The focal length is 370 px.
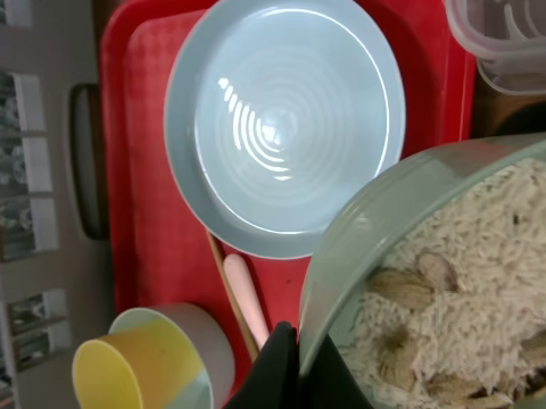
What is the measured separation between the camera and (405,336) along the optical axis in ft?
0.397

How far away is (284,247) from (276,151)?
0.069 metres

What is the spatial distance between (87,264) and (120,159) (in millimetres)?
105

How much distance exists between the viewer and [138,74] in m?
0.332

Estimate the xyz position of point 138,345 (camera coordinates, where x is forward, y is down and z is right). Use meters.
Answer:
(0.274, 0.103, -0.097)

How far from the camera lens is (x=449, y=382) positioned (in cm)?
11.9

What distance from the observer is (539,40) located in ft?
0.587

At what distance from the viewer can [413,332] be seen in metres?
0.120

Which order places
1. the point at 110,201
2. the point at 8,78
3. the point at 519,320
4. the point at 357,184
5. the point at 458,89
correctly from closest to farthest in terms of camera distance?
the point at 519,320
the point at 458,89
the point at 357,184
the point at 8,78
the point at 110,201

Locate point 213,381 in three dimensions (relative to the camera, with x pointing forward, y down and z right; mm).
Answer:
(276, 131, -44)

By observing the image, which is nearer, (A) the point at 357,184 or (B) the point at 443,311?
(B) the point at 443,311

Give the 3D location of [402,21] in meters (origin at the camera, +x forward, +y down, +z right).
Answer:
(0.214, -0.110, 0.077)

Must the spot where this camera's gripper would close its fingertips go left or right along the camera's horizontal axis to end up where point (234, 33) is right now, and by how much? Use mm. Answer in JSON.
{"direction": "left", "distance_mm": 33}

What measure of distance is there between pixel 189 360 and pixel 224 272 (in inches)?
2.95

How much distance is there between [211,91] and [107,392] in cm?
25.1

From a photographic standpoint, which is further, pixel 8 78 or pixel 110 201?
pixel 110 201

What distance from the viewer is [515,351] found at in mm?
116

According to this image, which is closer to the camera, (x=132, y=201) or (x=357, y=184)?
(x=357, y=184)

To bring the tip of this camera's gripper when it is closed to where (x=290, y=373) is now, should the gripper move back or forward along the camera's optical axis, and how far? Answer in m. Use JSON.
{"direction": "back", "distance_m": 0.025}

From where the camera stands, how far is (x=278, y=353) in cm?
7.3

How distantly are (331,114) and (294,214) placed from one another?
75mm

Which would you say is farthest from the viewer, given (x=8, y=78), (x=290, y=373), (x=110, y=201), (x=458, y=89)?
(x=110, y=201)

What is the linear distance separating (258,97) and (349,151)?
0.080 meters

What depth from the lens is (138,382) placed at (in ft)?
0.829

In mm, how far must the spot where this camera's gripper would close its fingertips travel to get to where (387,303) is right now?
42

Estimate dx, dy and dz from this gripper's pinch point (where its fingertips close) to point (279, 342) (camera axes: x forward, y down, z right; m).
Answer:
(-0.016, -0.005, -0.005)

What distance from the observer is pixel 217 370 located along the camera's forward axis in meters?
0.285
